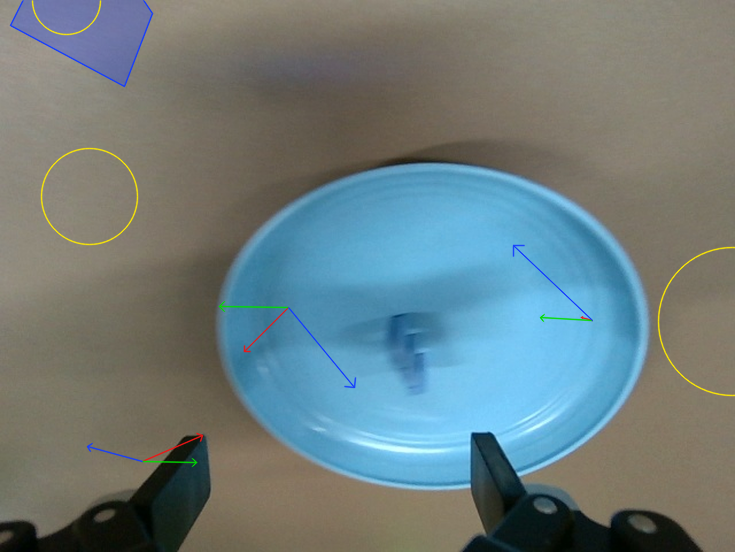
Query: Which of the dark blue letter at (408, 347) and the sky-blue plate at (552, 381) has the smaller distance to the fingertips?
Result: the dark blue letter
